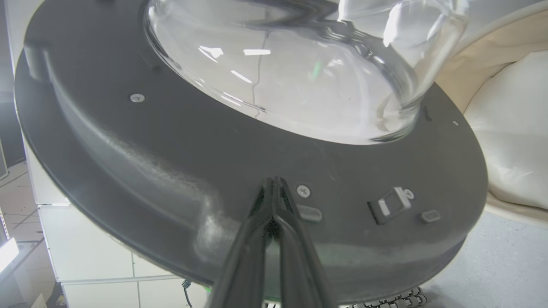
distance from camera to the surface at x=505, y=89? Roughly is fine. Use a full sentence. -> The surface at x=505, y=89 has a depth from the camera of 13 inches.
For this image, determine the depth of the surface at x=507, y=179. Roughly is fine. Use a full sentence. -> As far as I can tell, the surface at x=507, y=179 is 13 inches from the camera.
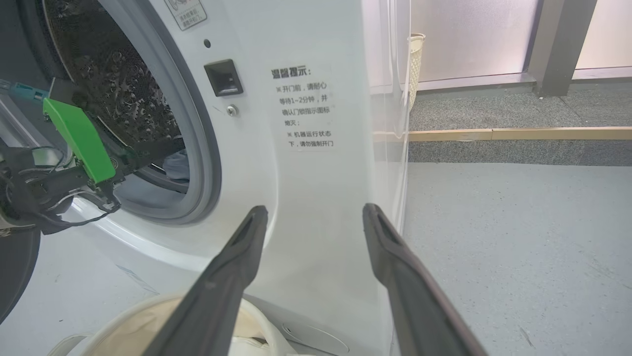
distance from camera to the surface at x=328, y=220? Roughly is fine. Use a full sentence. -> The surface at x=328, y=220 has a depth from the camera of 8 inches.
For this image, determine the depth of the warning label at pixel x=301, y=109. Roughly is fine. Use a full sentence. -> As far as I can tell, the warning label at pixel x=301, y=109 is 6 inches from the camera.
